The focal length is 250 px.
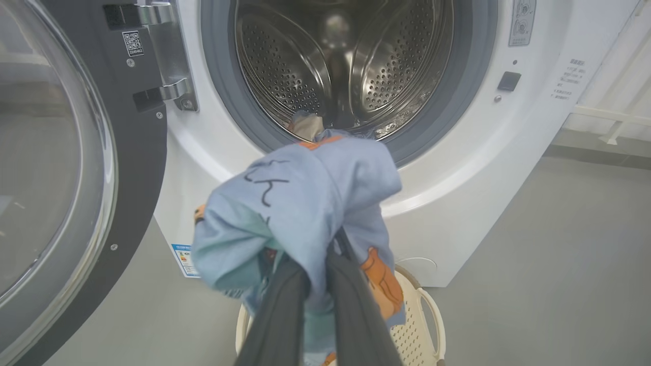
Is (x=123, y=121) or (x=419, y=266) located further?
(x=419, y=266)

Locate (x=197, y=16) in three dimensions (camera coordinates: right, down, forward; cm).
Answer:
(-12.8, -16.5, 24.1)

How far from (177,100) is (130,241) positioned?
16.6 cm

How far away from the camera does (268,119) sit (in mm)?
350

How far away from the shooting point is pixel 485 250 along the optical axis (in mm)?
644

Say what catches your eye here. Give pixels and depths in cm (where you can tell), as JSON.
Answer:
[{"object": "open door", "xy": [61, 153], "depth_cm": 17.4}, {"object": "basket", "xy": [424, 315]}, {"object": "garment", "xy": [305, 203]}, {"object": "drum", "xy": [346, 61], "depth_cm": 57.3}]

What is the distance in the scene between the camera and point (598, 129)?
119.3 centimetres

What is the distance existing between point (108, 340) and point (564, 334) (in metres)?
0.88

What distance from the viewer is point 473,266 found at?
60.1cm

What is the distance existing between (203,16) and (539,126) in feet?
1.35

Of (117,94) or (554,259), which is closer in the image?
(117,94)

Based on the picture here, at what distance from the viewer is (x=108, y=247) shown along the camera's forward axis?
0.24 m

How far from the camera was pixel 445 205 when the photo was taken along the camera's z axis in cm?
38.5

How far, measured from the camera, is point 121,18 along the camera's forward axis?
190 millimetres

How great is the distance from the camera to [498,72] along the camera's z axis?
0.925ft

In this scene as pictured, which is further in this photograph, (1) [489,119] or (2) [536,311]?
(2) [536,311]

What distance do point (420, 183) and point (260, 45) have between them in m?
0.42

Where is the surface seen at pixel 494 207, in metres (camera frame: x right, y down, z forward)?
(0.272, 0.045, 0.391)
